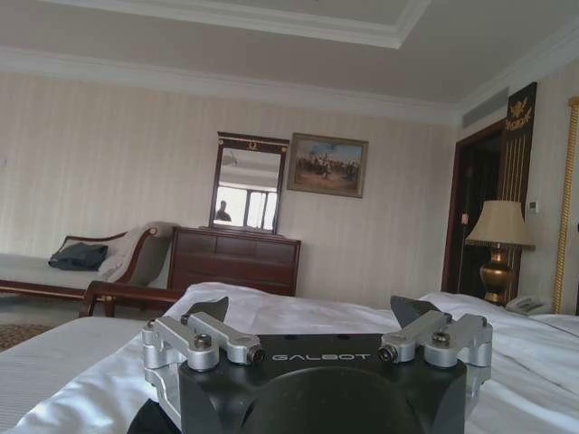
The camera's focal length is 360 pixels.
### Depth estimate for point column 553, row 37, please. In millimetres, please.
2442 mm.

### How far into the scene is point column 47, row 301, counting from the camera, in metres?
3.341 m.

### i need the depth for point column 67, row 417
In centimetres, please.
51.8 cm.

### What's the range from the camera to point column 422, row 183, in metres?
3.768 m.

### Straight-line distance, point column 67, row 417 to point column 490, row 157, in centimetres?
387.6 cm.

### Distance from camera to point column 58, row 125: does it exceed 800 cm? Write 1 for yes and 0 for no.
0

